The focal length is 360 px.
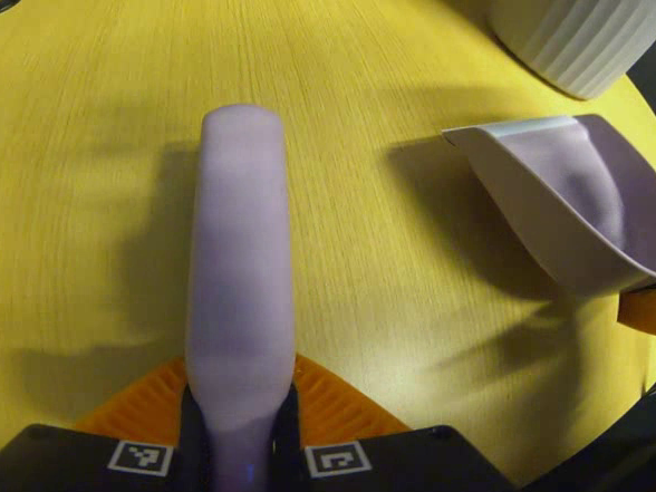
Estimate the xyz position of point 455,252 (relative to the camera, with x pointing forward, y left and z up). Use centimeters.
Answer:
(21.4, -8.0, -0.7)

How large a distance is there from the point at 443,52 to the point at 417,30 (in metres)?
0.037

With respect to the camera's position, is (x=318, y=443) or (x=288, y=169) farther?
(x=288, y=169)

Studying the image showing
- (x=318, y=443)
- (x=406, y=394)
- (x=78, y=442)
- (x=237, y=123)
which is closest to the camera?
(x=78, y=442)

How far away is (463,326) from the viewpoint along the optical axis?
0.661ft

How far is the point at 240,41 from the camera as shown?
22.7cm

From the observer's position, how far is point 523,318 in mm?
213

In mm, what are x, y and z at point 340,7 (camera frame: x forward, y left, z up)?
(267, -28, 249)

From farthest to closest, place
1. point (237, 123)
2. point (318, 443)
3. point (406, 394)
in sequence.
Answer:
point (406, 394) > point (237, 123) > point (318, 443)

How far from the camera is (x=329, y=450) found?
0.076 meters

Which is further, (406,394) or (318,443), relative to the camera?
(406,394)

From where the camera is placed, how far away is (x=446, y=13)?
0.305m

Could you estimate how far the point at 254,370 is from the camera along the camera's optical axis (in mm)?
102

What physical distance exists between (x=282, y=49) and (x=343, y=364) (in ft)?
0.814

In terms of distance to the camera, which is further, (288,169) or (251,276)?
(288,169)

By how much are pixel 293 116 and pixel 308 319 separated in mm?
142

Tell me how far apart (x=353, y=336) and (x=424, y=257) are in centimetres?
6.7

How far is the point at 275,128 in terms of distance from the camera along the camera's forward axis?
13.3 centimetres

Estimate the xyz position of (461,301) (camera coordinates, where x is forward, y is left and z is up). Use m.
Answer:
(0.205, -0.082, -0.040)

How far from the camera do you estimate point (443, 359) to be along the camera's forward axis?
193 mm

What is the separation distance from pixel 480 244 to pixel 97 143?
25.6 cm

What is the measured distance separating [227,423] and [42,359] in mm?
125

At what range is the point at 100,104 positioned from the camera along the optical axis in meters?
0.186
